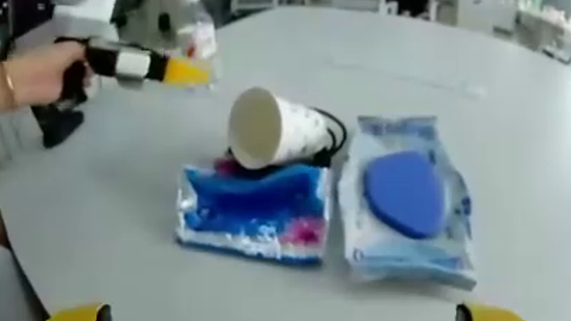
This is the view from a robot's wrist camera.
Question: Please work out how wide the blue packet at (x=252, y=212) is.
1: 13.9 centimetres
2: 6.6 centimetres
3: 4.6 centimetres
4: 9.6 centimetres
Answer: 2

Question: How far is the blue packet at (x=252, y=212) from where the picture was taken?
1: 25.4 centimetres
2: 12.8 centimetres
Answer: 1

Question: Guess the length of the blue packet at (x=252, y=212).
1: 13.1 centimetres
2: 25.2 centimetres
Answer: 1

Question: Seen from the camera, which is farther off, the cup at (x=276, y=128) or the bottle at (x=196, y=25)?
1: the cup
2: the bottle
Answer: 2

